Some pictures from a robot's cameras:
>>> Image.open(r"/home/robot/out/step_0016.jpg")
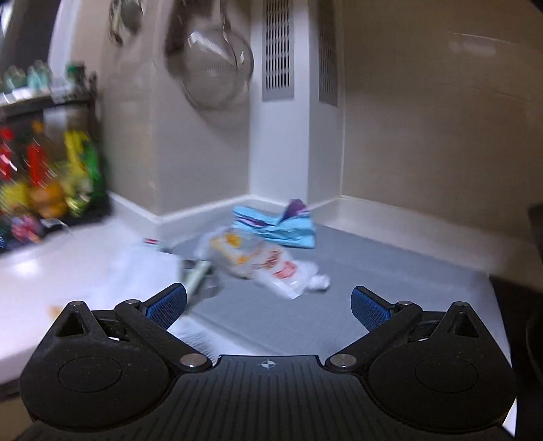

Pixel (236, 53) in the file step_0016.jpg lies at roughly thirty-six centimetres from the camera.
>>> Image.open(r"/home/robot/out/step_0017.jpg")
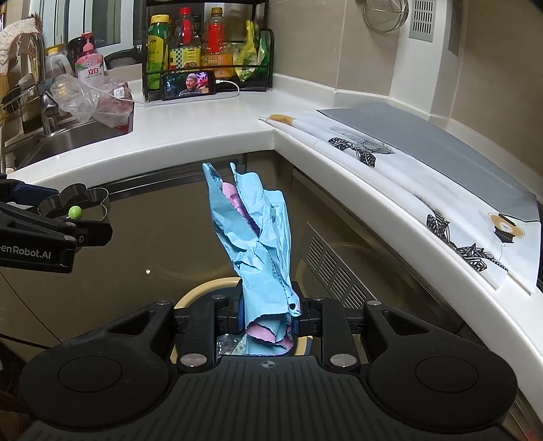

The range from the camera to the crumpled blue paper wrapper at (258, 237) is fifteen centimetres.
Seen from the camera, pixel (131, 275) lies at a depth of forty-six centimetres.
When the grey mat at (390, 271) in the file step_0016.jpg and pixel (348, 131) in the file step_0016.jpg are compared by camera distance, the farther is pixel (348, 131) in the file step_0016.jpg.
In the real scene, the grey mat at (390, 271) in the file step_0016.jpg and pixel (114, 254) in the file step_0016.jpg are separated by fifty-one centimetres, point to point.
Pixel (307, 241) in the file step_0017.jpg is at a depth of forty-six centimetres.
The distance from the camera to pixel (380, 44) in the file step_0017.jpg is fifty-two centimetres.
